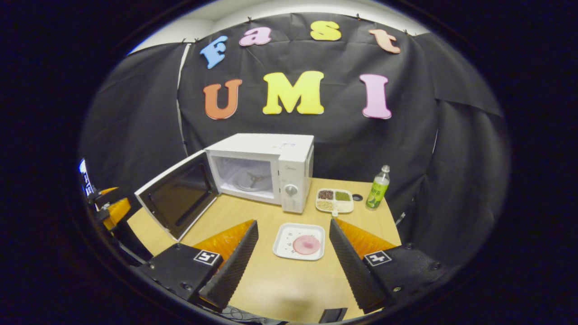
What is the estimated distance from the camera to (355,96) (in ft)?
2.133

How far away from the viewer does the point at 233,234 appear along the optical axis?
0.354 ft

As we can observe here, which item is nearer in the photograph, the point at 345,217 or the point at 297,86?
the point at 345,217

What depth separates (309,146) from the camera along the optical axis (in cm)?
54.8

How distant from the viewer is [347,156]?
79.9 centimetres

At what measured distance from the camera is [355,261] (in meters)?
0.067

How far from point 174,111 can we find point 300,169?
1012 millimetres

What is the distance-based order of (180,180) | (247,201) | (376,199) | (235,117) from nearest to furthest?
(180,180) → (376,199) → (247,201) → (235,117)

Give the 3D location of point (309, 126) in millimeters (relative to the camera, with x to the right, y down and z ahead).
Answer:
(107, -260, 796)

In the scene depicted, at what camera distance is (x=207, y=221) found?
1.485 feet

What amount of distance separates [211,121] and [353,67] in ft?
3.207

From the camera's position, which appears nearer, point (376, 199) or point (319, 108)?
point (376, 199)

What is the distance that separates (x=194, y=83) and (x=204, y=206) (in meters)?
0.923

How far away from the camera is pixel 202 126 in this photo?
32.67 inches

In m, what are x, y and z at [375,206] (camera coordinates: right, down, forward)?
(0.348, 0.185, 0.495)

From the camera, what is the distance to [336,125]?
748 millimetres

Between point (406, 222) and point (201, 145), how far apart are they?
1.683 meters

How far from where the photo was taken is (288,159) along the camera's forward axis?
0.431m

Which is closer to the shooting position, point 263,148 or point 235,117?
point 263,148

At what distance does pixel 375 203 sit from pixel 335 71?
79.3cm

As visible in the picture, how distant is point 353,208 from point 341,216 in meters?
0.067

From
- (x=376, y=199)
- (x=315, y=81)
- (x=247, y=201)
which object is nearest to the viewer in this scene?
(x=376, y=199)

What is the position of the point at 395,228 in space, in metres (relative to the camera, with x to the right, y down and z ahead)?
(0.404, 0.270, 0.395)
